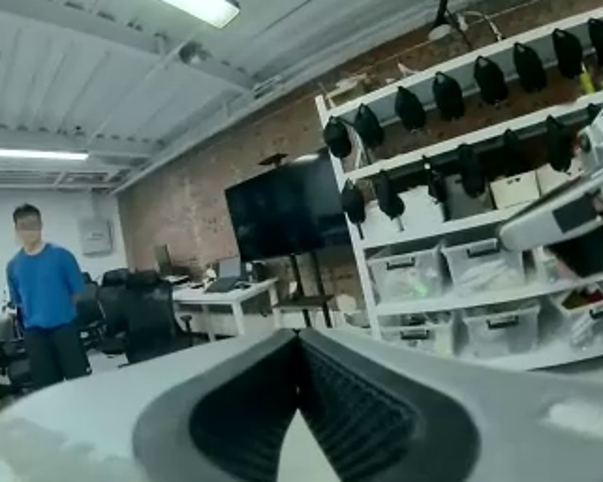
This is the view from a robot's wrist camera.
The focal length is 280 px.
Input: What's the range from the camera to the surface at (109, 235)? I need it in meters.
Output: 4.46
Input: What's farther from the viewpoint: the surface at (502, 62) or the surface at (49, 160)?
Output: surface at (49, 160)
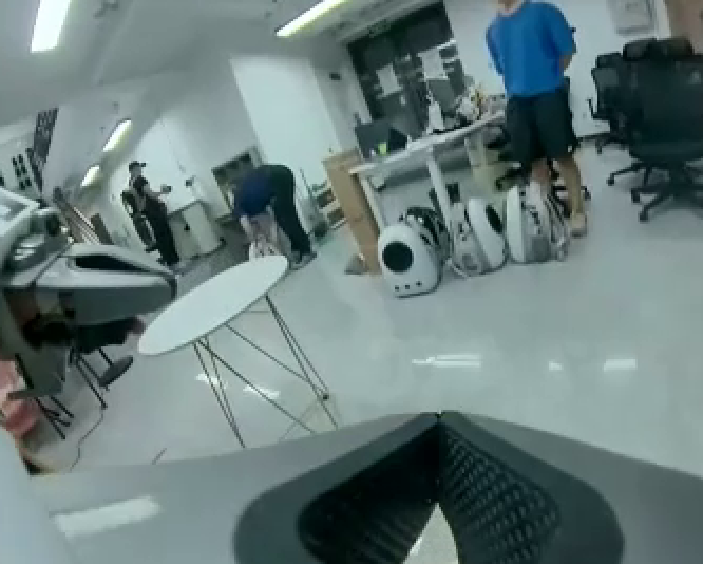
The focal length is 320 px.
Input: What's the range from the camera to the surface at (212, 398)? I need it in meters.
Output: 1.75
Input: What's farther from the viewpoint: the surface at (317, 115) or the surface at (343, 197)?
Output: surface at (317, 115)
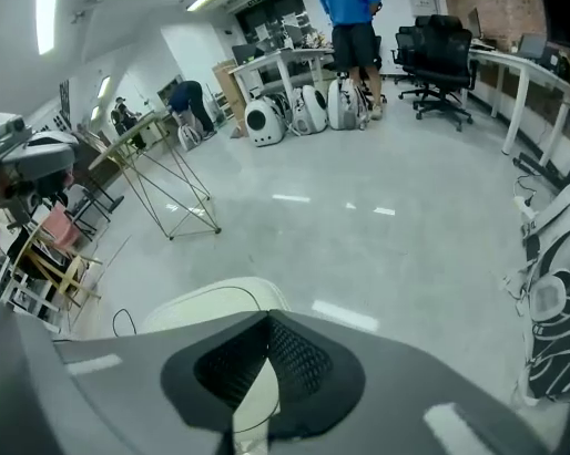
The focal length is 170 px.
Input: What's the range from the camera to the surface at (168, 164)? I need it in meters.
Output: 2.23
Input: What's farther from the viewpoint: the surface at (305, 78) or the surface at (288, 213)?
Output: surface at (305, 78)
